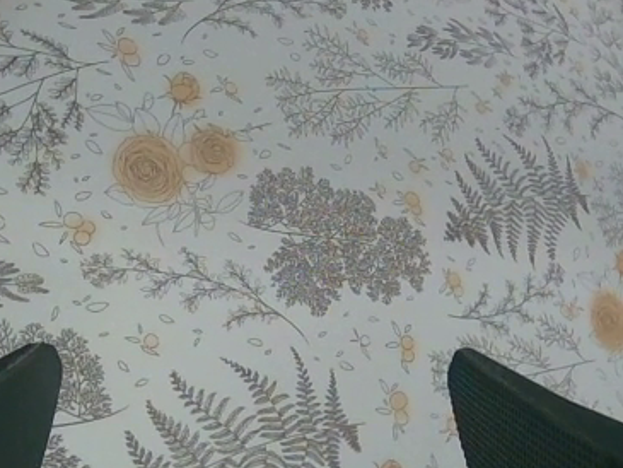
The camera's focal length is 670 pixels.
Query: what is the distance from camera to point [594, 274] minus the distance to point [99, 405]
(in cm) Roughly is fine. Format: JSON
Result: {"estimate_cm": 22}
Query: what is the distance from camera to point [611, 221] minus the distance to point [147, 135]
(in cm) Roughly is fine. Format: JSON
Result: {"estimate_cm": 19}
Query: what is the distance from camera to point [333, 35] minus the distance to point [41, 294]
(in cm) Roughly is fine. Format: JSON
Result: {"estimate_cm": 14}
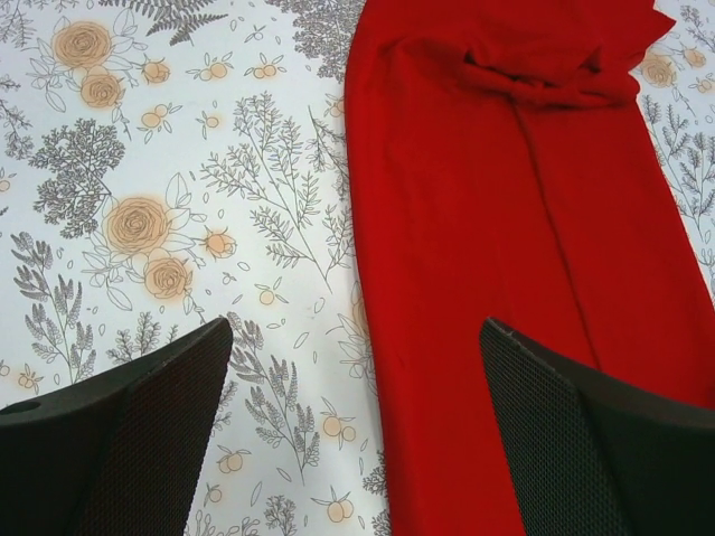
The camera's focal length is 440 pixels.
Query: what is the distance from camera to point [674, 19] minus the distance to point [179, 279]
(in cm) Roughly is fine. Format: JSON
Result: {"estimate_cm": 7}
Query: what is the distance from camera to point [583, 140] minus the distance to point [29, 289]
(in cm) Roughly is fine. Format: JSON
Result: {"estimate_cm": 5}
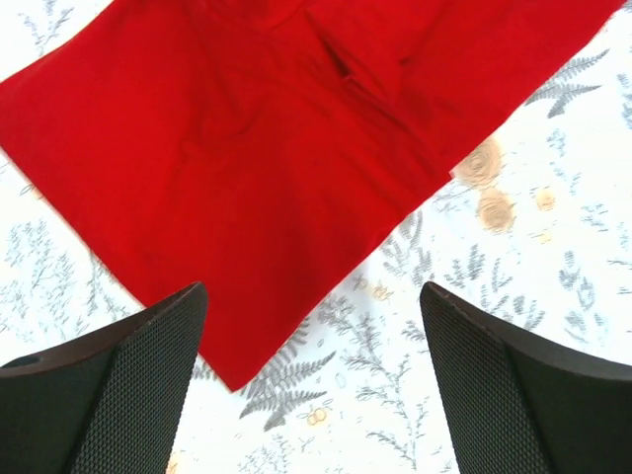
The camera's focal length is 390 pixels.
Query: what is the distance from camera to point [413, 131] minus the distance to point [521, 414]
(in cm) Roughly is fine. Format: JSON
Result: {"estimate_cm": 19}
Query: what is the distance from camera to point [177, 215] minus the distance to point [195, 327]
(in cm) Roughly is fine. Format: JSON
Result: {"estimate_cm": 12}
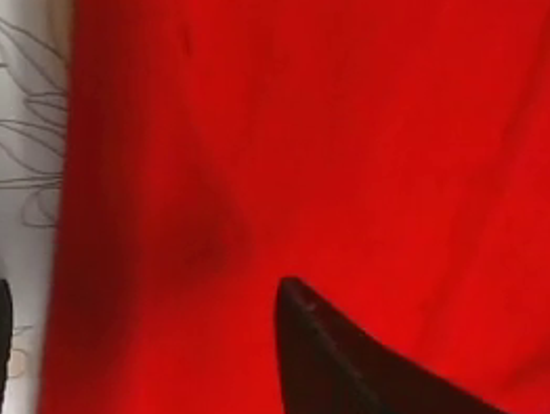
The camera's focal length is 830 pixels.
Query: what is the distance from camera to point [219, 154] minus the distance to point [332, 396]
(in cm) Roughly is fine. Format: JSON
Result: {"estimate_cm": 5}
